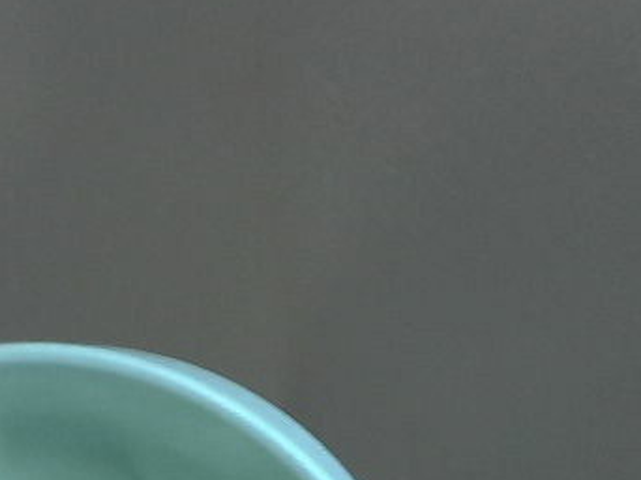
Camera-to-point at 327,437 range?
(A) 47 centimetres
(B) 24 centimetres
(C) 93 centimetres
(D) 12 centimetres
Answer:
(B) 24 centimetres
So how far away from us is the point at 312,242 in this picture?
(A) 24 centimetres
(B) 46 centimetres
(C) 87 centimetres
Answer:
(A) 24 centimetres
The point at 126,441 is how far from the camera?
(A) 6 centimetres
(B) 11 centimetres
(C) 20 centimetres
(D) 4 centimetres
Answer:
(C) 20 centimetres
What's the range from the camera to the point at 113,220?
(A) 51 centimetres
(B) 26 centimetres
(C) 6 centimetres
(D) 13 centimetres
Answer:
(B) 26 centimetres
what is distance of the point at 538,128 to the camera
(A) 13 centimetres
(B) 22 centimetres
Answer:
(B) 22 centimetres
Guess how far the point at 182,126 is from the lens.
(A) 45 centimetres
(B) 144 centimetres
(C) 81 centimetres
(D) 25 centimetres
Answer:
(D) 25 centimetres
